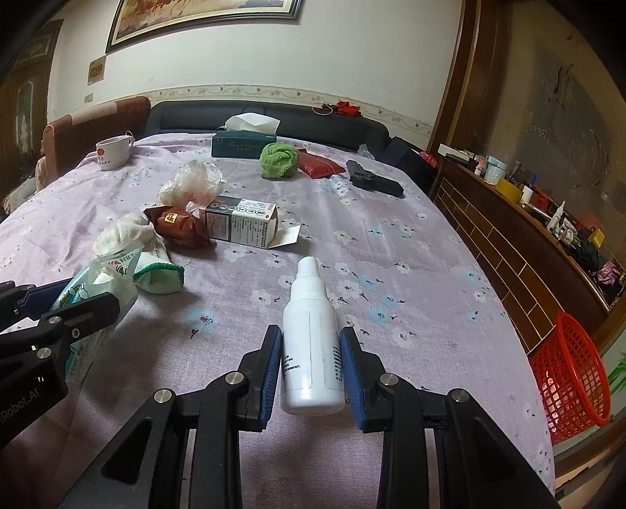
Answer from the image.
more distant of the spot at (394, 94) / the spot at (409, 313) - the spot at (394, 94)
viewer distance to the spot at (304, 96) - 135.8 centimetres
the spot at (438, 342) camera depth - 18.4 centimetres
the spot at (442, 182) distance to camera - 106.3 centimetres
